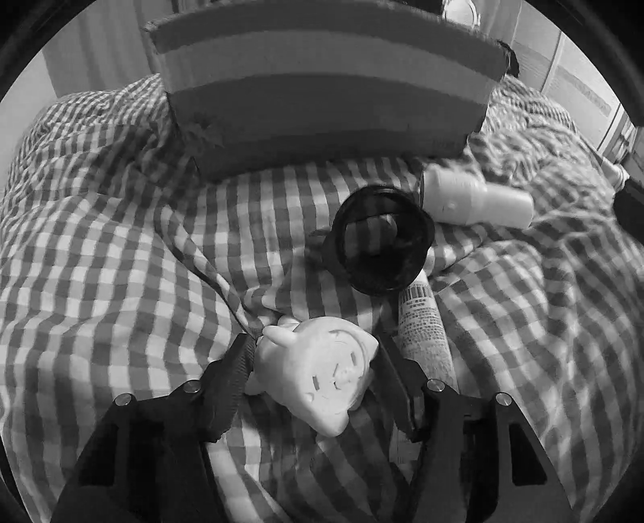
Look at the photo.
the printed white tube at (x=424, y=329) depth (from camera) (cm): 11.1
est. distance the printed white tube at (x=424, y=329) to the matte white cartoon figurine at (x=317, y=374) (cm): 5.7
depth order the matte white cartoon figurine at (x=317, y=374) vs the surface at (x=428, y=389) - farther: matte white cartoon figurine at (x=317, y=374)
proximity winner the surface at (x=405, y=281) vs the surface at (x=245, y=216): surface at (x=405, y=281)
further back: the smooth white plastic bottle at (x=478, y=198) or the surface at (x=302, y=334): smooth white plastic bottle at (x=478, y=198)
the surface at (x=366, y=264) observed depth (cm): 14.5
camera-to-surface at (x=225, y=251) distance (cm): 16.3
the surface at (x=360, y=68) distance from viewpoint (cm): 11.6
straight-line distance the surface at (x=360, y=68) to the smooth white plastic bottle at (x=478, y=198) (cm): 12.2
